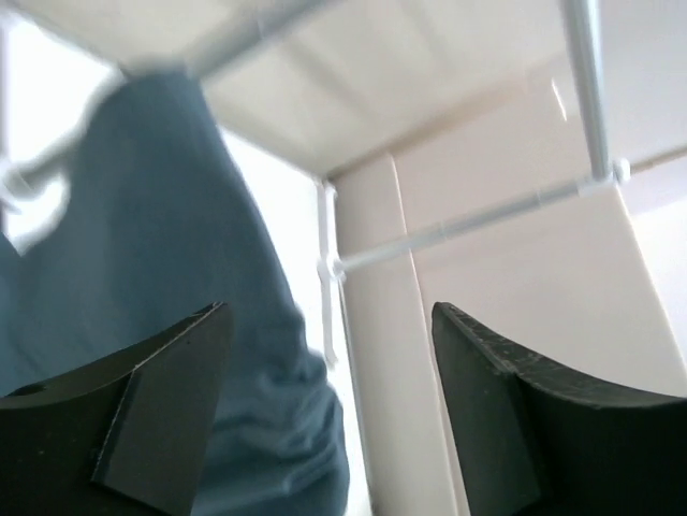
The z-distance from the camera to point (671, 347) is 0.608 metres.
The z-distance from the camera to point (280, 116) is 0.721 metres.
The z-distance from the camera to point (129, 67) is 0.555 metres.
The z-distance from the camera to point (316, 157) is 0.875 metres.
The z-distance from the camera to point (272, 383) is 0.186 metres.
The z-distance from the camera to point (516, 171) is 0.757 metres.
